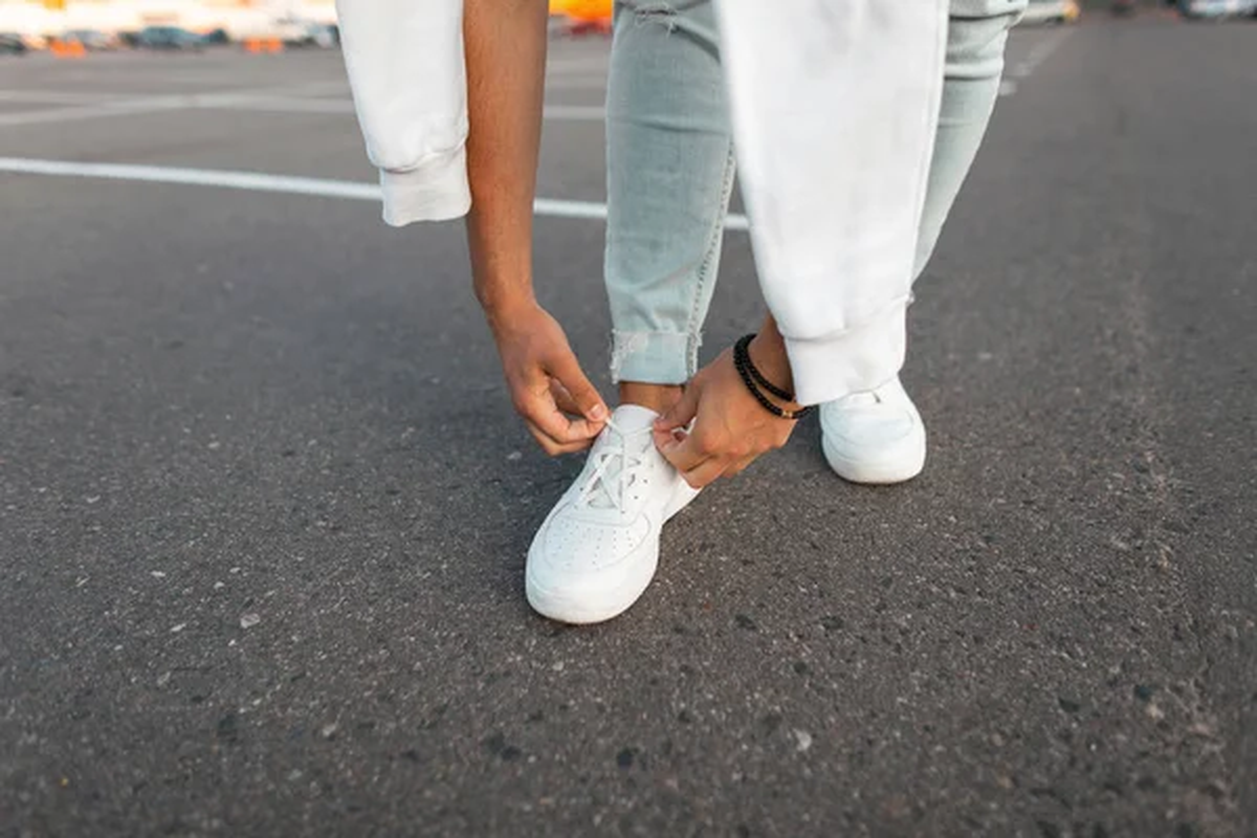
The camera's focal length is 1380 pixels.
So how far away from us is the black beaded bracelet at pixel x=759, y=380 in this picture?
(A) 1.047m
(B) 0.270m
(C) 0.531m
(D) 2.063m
(A) 1.047m
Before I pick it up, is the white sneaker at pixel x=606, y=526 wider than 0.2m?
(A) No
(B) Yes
(A) No
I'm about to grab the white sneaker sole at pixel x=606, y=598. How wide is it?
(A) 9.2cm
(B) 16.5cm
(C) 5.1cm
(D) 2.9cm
(A) 9.2cm
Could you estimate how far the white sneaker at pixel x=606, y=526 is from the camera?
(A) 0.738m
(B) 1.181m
(B) 1.181m
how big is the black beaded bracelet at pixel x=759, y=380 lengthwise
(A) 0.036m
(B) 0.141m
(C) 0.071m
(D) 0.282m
(C) 0.071m
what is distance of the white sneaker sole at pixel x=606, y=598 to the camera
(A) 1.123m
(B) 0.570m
(A) 1.123m
